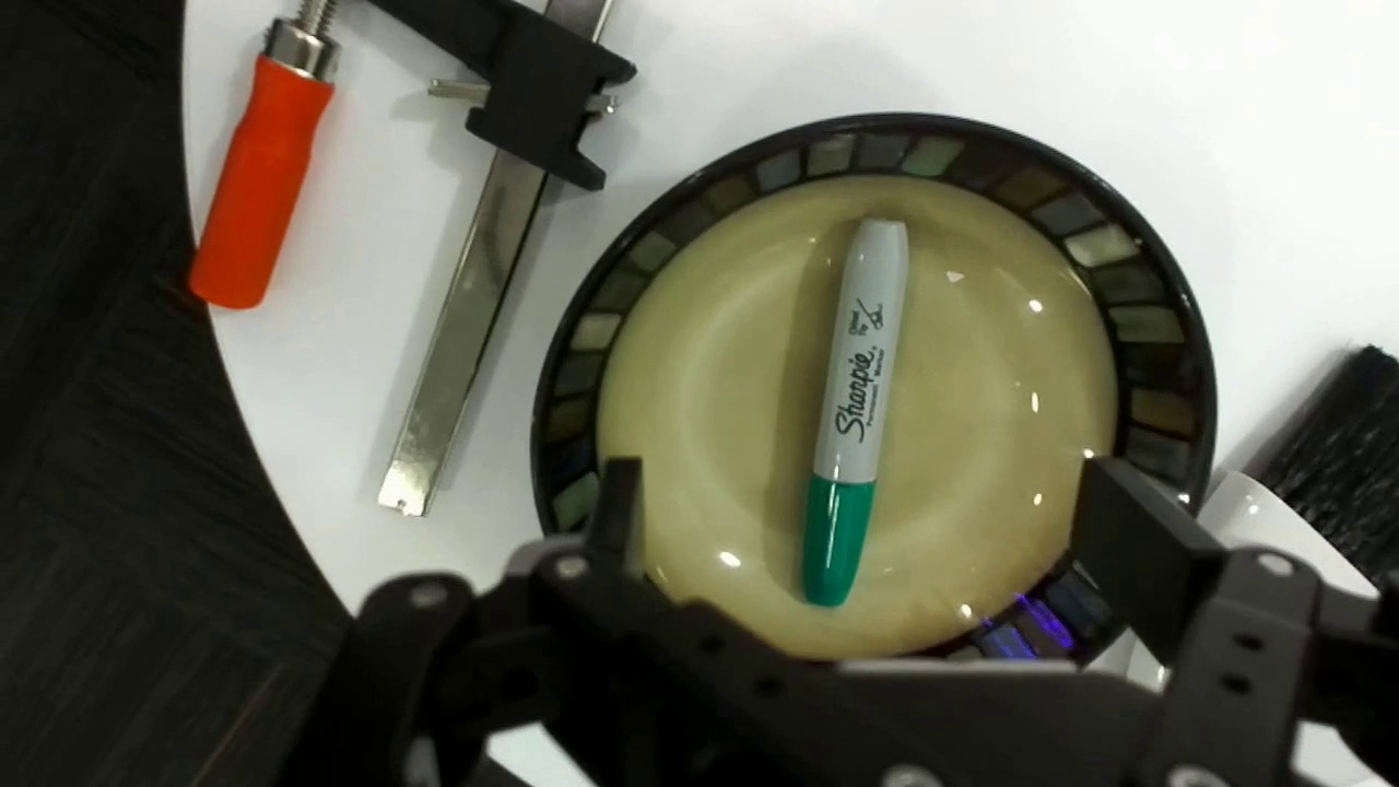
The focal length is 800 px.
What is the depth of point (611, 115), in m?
0.254
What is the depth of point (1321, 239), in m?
0.270
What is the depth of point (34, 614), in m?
1.122
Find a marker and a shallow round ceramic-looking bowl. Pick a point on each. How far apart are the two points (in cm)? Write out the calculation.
Marker: pixel (877, 263), depth ≈ 22.9 cm
Shallow round ceramic-looking bowl: pixel (1051, 367), depth ≈ 26.4 cm
Gap in the image plane ≈ 7.1 cm
Depth gap = 26.4 − 22.9 = 3.5 cm
Total distance = √(gap in the image plane² + depth gap²) = √(7.1² + 3.5²) = 7.9 cm
